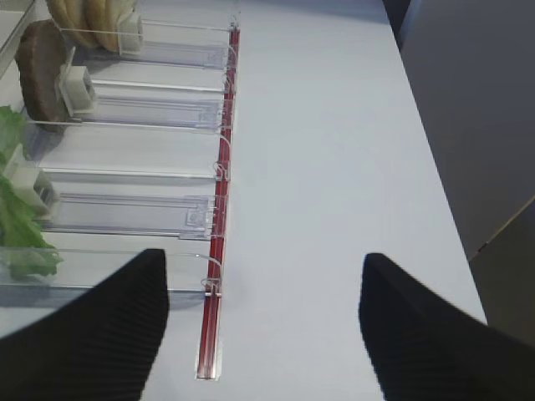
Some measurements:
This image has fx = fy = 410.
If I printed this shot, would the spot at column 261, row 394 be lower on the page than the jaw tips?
Yes.

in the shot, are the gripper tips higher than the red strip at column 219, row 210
No.

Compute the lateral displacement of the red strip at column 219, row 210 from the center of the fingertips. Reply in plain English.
The left/right displacement of the red strip at column 219, row 210 relative to the tool tip is 4 cm left.

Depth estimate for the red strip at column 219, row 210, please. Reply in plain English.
The distance from the camera to the red strip at column 219, row 210 is 34 cm.

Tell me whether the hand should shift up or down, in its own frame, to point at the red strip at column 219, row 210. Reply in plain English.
In the tool frame, pointing straight at the red strip at column 219, row 210 requires the gripper to move down.

